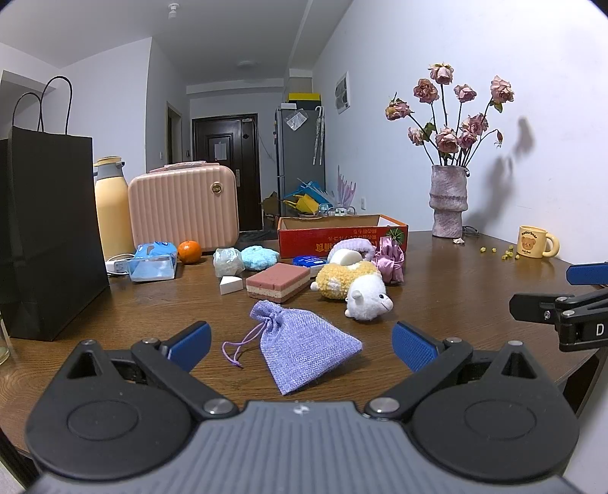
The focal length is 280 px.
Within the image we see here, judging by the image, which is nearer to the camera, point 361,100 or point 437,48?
point 437,48

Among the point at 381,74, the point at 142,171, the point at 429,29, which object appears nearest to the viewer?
the point at 429,29

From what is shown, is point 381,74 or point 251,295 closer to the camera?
point 251,295

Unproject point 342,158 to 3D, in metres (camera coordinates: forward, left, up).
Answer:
(2.629, -0.386, 0.921)

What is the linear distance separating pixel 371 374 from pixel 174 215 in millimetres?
634

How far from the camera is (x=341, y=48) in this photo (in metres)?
2.21

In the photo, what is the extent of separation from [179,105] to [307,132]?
85.60 inches

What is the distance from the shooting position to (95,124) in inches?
88.06

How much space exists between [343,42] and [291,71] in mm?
1613

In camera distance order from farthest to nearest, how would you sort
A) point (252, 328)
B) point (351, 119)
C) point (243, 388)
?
1. point (351, 119)
2. point (252, 328)
3. point (243, 388)

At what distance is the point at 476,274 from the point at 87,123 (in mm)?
3539

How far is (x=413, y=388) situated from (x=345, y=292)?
1.182 ft

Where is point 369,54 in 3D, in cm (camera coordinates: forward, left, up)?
(167.7, -49.0, 147.2)

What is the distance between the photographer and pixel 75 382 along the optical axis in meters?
0.05

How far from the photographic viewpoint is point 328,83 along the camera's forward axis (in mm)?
2781

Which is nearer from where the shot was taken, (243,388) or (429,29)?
(243,388)

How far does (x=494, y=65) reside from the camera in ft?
2.20

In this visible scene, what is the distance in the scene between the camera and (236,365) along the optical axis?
0.29 m

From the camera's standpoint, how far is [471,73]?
2.645 feet

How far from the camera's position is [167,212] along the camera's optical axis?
2.267ft

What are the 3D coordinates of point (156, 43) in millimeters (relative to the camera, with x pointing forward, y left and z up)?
(2263, 1680, 2422)

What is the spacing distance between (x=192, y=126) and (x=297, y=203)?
2.94m

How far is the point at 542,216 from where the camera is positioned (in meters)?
0.64
